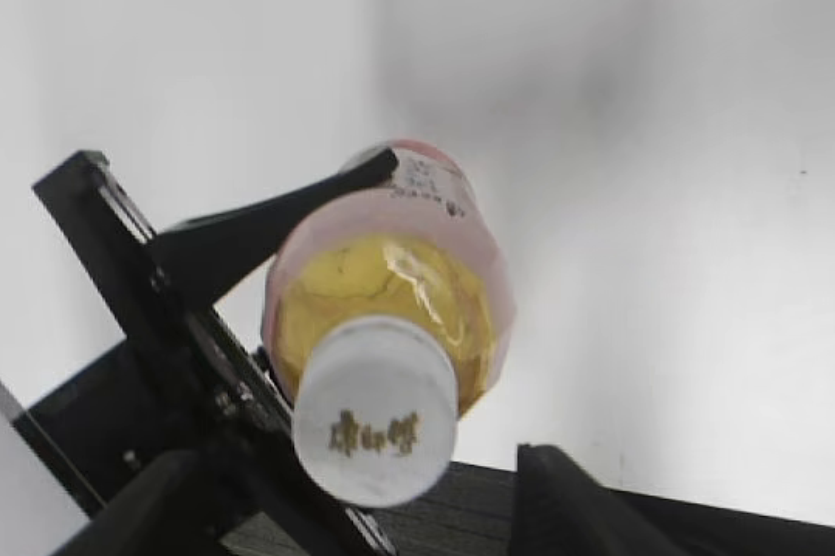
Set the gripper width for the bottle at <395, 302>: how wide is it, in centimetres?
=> 5.8
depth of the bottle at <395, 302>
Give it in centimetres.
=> 15.0
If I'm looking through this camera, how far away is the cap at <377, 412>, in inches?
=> 5.0
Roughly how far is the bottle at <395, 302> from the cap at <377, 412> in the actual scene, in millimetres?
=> 30
